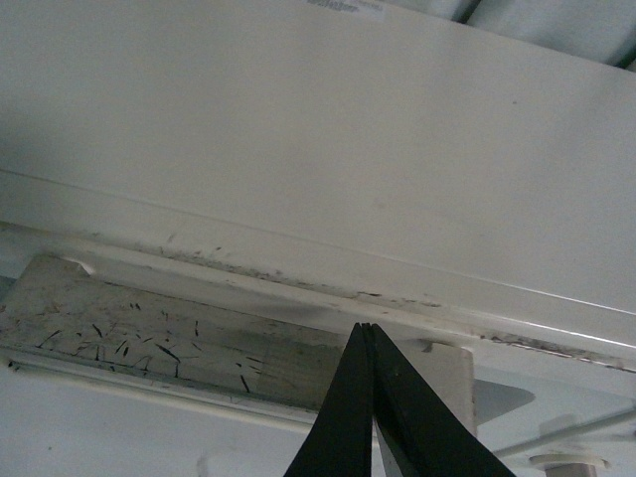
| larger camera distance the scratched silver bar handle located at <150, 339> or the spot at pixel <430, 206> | spot at pixel <430, 206> |
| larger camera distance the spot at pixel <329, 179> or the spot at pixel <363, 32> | spot at pixel <363, 32> |
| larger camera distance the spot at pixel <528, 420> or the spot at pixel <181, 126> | spot at pixel <528, 420> |
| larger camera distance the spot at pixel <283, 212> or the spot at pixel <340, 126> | spot at pixel <340, 126> |
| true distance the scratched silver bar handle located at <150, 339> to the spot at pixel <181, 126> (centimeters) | 7.3 |
